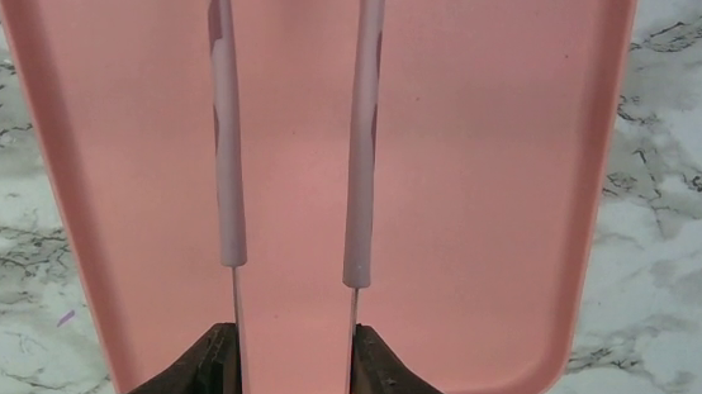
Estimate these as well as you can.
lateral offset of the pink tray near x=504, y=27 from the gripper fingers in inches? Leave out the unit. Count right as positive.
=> 3
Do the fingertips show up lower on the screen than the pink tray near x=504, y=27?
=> yes
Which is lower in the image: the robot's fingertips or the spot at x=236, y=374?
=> the spot at x=236, y=374
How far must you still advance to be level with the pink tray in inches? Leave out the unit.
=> 5
